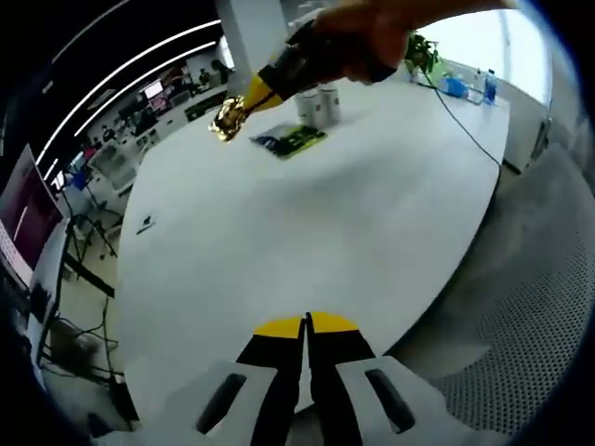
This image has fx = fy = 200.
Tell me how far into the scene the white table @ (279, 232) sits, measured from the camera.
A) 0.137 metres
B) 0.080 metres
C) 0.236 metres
C)
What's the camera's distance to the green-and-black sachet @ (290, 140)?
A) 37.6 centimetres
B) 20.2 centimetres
A)
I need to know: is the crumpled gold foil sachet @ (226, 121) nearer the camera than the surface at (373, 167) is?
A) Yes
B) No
A)
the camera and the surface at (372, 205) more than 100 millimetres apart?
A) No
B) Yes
B)
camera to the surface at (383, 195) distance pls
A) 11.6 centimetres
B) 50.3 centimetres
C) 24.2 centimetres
C)
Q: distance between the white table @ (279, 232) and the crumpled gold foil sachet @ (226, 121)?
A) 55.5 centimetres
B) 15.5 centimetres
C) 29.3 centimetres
B)
